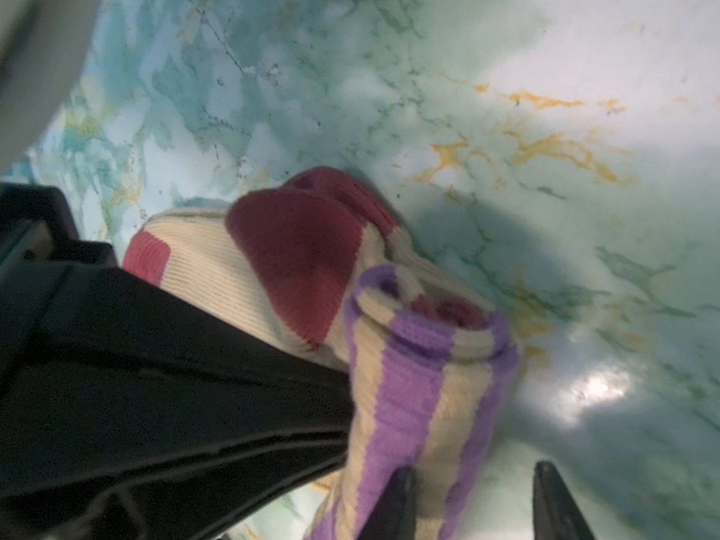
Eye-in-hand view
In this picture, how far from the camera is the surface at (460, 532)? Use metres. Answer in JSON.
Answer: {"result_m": 0.127}
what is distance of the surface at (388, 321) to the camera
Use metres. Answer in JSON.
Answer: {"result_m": 0.086}
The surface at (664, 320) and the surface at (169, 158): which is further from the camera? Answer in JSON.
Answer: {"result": "surface at (169, 158)"}
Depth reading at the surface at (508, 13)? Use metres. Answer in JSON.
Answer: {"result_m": 0.091}
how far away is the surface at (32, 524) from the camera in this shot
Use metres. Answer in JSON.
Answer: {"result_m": 0.090}
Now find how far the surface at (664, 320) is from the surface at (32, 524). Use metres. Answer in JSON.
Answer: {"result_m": 0.120}
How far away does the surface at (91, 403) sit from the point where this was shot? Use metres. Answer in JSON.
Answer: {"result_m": 0.091}
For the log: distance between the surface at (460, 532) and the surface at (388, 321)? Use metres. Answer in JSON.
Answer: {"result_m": 0.081}
